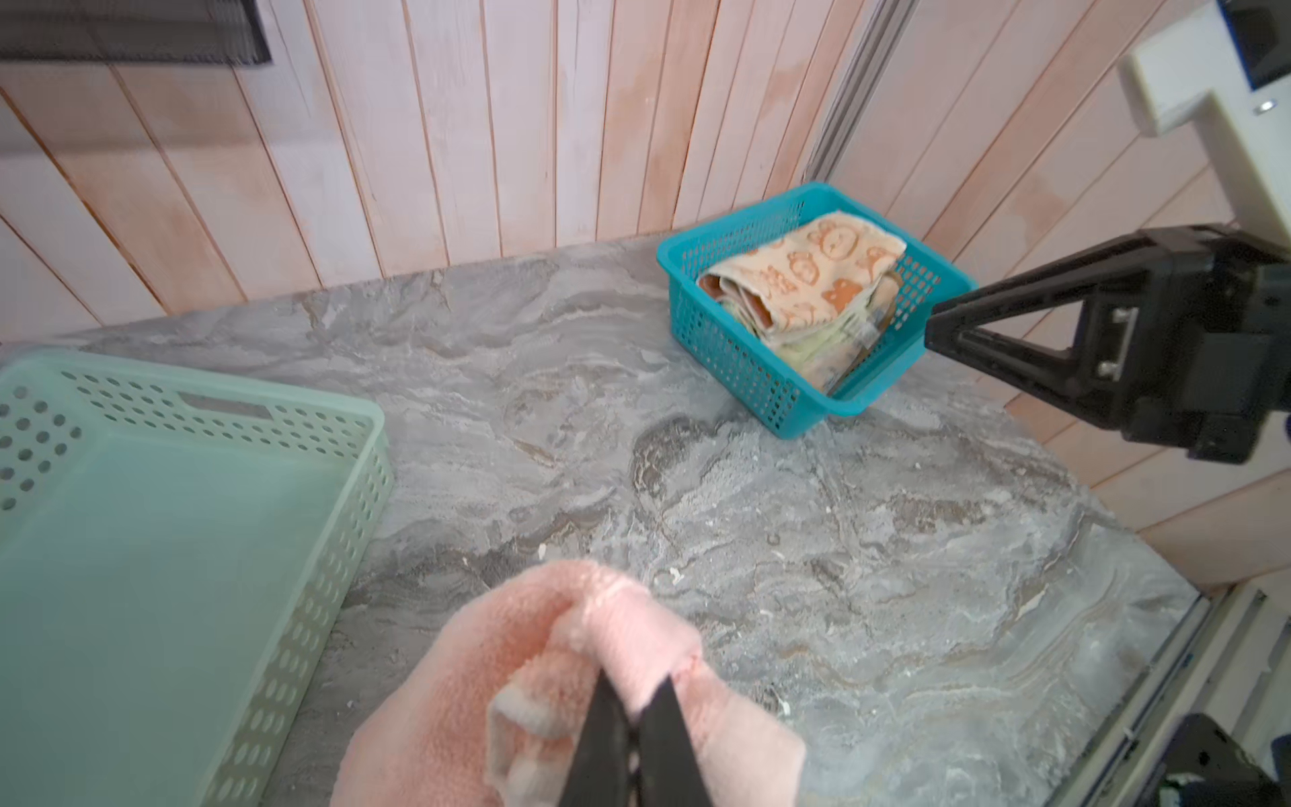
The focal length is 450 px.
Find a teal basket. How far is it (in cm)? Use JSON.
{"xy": [733, 340], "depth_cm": 46.2}
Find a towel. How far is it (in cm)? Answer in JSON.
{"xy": [795, 281], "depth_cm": 58.4}
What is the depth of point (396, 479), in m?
0.401
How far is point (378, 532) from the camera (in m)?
0.373
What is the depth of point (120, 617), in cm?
30.9
